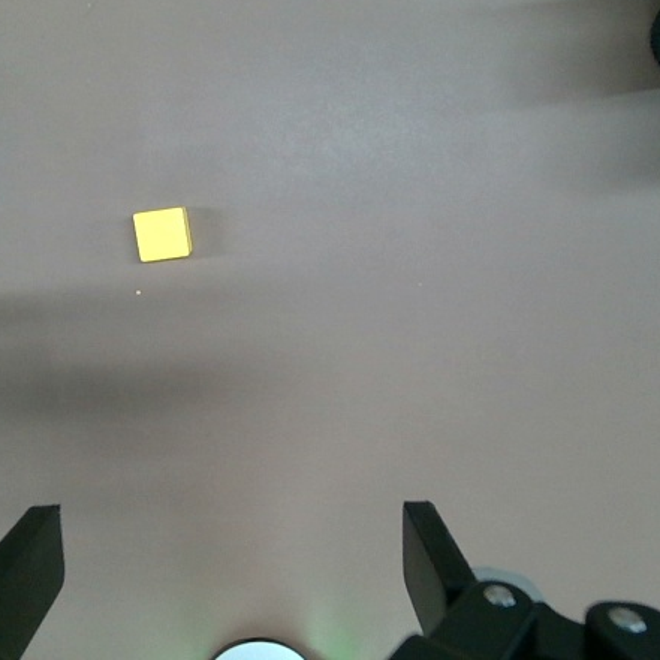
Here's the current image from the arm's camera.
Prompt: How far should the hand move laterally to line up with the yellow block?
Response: 9.3cm to the left.

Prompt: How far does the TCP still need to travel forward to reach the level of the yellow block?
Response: Roughly 42.9cm.

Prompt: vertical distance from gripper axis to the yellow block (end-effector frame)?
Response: 8.0cm up.

